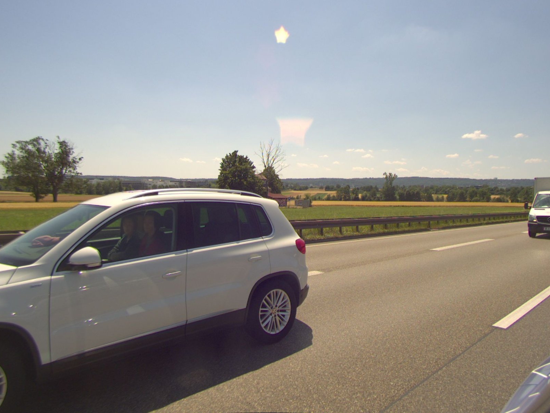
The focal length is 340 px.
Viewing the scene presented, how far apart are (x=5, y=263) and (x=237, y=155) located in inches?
2972

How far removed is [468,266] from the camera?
8372mm

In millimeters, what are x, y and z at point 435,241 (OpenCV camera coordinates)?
(6466, 1366, 13892)

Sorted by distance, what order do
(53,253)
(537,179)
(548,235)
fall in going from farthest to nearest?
(537,179) → (548,235) → (53,253)

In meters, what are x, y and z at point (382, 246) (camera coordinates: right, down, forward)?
(3.81, 1.37, 12.14)

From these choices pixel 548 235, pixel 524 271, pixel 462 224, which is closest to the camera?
pixel 524 271

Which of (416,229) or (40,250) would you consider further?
(416,229)

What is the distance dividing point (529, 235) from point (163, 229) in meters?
19.5

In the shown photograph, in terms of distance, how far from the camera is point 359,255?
10.1 m

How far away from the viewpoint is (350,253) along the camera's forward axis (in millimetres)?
10459

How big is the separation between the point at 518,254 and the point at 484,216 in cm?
2156

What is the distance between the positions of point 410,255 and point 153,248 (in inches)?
321

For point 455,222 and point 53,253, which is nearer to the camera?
point 53,253

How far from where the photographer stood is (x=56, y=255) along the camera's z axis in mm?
2912

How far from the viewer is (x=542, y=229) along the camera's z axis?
16.4 metres

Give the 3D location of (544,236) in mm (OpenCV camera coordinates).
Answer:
(12823, 1354, 16495)

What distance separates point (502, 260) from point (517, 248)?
115 inches

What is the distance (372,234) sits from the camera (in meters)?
16.4

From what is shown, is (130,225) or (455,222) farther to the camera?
(455,222)

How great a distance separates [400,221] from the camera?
18.7 metres

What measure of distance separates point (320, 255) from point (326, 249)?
1.23 m

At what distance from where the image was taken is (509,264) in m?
8.78

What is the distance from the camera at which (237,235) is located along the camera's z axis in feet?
11.6
